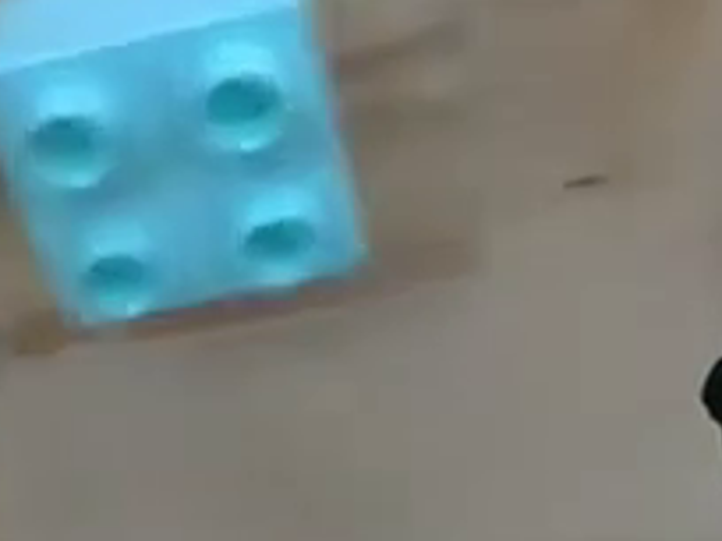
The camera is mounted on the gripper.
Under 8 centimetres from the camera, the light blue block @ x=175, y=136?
No.
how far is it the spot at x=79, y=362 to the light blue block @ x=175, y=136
5.7 centimetres.
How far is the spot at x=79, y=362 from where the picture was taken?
15.3 centimetres.
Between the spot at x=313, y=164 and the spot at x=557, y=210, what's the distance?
4.5 centimetres.
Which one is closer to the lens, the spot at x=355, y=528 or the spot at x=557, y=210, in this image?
The spot at x=557, y=210.
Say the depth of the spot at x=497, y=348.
15.8 centimetres.
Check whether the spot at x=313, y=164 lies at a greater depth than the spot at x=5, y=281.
No.
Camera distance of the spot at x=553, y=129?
13.7 centimetres.
